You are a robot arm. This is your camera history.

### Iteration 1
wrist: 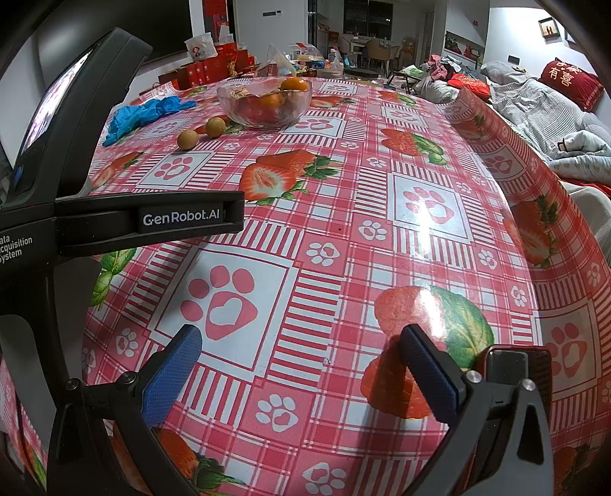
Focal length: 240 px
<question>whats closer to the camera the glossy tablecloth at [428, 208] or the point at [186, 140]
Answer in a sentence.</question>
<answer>Between the glossy tablecloth at [428, 208] and the point at [186, 140], the one more in the foreground is the glossy tablecloth at [428, 208].</answer>
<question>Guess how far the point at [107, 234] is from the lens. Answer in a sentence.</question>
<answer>In camera coordinates, the point at [107, 234] has a depth of 5.9 centimeters.</answer>
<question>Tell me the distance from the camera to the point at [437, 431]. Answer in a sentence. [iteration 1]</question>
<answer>The distance from the camera to the point at [437, 431] is 7.8 centimeters.</answer>

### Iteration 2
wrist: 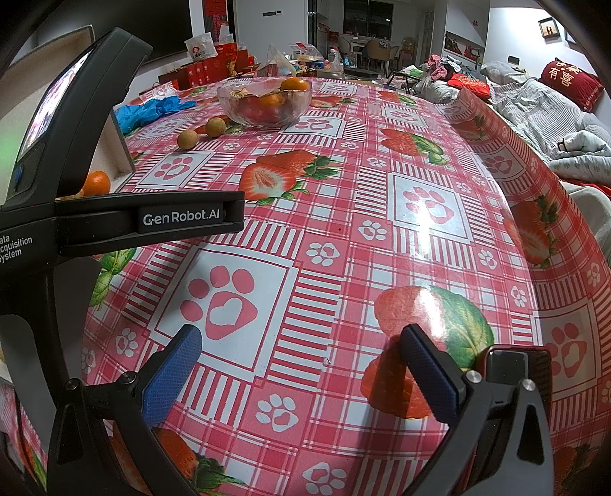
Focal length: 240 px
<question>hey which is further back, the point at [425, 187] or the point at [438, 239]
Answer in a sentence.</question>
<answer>When the point at [425, 187] and the point at [438, 239] are compared by camera distance, the farther is the point at [425, 187].</answer>

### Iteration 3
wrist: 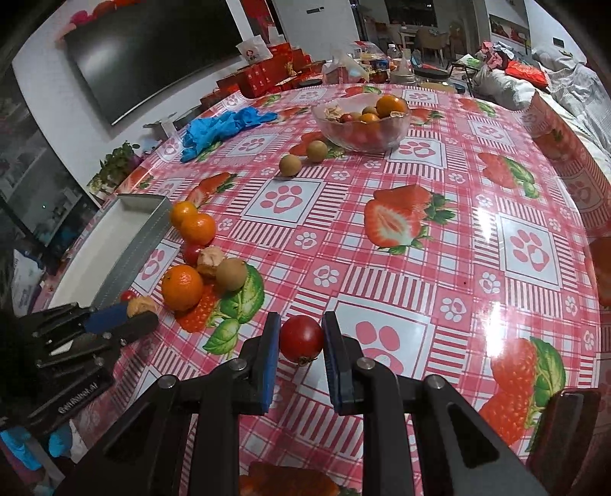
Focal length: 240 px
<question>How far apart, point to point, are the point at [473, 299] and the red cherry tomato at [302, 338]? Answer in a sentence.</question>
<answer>The Euclidean distance from the point at [473, 299] to the red cherry tomato at [302, 338] measures 12.4 centimeters.</answer>
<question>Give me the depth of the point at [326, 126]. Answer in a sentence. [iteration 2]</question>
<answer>Looking through the camera, the point at [326, 126] is about 25.7 centimeters away.</answer>

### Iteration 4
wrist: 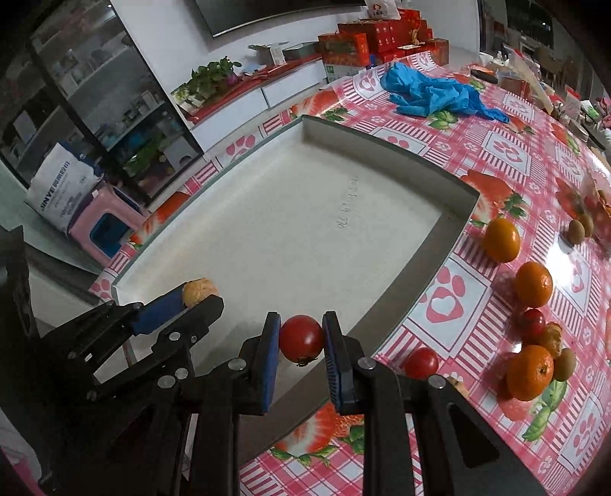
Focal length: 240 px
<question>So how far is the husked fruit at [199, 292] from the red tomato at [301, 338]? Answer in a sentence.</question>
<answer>Going straight from the husked fruit at [199, 292] to the red tomato at [301, 338] covers 8.3 centimeters.</answer>
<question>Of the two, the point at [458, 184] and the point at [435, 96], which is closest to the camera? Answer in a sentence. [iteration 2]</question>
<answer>From the camera's viewpoint, the closer of the point at [458, 184] and the point at [435, 96] is the point at [458, 184].</answer>
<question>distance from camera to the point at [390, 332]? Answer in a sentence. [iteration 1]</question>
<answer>The point at [390, 332] appears at a camera distance of 11.2 centimeters.</answer>

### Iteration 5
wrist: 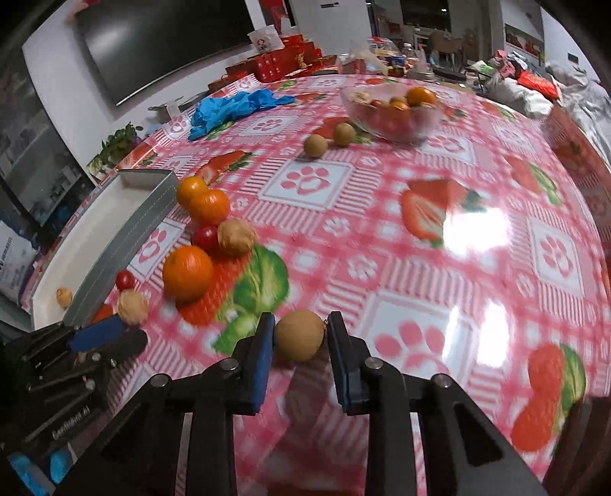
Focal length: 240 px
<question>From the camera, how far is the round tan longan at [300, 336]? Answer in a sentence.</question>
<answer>From the viewpoint of this photo, the round tan longan at [300, 336] is 10.5 centimeters away.</answer>
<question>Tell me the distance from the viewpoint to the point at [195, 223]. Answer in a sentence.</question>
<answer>The point at [195, 223] appears at a camera distance of 21.2 centimeters.</answer>
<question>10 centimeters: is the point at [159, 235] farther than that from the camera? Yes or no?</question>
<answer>yes</answer>

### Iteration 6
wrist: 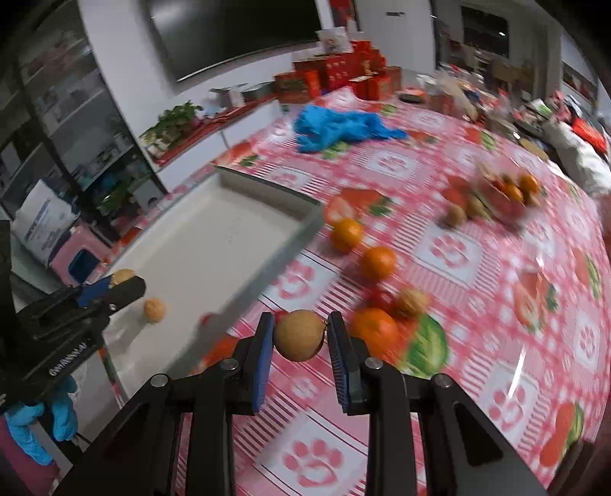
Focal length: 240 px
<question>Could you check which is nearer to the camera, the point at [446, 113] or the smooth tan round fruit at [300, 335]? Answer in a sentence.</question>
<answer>Out of the point at [446, 113] and the smooth tan round fruit at [300, 335], closest to the camera is the smooth tan round fruit at [300, 335].</answer>
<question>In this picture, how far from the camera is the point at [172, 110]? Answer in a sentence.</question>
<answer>The distance between the lens and the point at [172, 110] is 124.6 centimeters.</answer>
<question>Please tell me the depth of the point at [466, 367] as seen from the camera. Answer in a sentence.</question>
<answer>The point at [466, 367] lies at roughly 14.8 centimeters from the camera.</answer>
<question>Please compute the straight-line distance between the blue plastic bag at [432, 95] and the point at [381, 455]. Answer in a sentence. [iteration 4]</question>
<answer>The distance from the blue plastic bag at [432, 95] to the point at [381, 455] is 37.8 centimeters.</answer>
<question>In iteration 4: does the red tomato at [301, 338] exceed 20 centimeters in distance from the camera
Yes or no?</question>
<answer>no</answer>
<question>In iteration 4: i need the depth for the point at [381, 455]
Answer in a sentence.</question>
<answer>From the look of it, the point at [381, 455] is 3.8 centimeters from the camera.</answer>
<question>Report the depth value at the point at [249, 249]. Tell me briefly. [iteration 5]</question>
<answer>The point at [249, 249] is at a depth of 17.1 centimeters.</answer>
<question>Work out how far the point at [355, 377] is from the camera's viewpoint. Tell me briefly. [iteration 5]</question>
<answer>The point at [355, 377] is at a depth of 7.0 centimeters.</answer>
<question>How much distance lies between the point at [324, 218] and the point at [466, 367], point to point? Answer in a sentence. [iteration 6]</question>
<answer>The vector from the point at [324, 218] to the point at [466, 367] has a length of 20.8 centimeters.</answer>
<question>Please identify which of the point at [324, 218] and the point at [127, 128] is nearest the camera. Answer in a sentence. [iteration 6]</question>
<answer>Comparing the point at [324, 218] with the point at [127, 128], the nearer to the camera is the point at [324, 218].</answer>
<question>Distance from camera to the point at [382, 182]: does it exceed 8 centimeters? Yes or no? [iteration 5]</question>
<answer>yes</answer>
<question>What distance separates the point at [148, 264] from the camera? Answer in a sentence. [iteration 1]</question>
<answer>Along the camera's viewing axis, the point at [148, 264] is 14.0 centimeters out.</answer>
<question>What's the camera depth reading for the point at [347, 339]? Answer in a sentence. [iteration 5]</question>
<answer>The point at [347, 339] appears at a camera distance of 9.1 centimeters.</answer>
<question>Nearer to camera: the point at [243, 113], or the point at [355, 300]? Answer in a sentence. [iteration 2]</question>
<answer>Checking the point at [243, 113] against the point at [355, 300], the one with less depth is the point at [355, 300].</answer>
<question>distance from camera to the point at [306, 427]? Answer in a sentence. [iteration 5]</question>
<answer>The distance between the lens and the point at [306, 427] is 10.0 centimeters.</answer>
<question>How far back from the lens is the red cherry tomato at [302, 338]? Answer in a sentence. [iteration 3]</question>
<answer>From where the picture was taken, the red cherry tomato at [302, 338] is about 10.1 centimeters away.</answer>
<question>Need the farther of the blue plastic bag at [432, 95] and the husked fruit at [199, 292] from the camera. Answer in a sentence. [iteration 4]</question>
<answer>Of the two, the blue plastic bag at [432, 95] and the husked fruit at [199, 292], the farther is the blue plastic bag.</answer>
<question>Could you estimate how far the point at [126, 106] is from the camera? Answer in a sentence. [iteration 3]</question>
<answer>Measured from the camera, the point at [126, 106] is 112.7 centimeters away.</answer>
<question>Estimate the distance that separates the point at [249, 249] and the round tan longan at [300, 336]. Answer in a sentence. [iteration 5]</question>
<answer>Going straight from the point at [249, 249] to the round tan longan at [300, 336] covers 8.7 centimeters.</answer>
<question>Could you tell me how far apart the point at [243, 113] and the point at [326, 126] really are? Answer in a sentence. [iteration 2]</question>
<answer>The point at [243, 113] and the point at [326, 126] sit about 10.4 centimeters from each other.</answer>
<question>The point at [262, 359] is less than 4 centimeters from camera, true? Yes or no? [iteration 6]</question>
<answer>no</answer>
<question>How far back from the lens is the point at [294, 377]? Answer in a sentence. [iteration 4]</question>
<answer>The point at [294, 377] lies at roughly 14.5 centimeters from the camera.</answer>
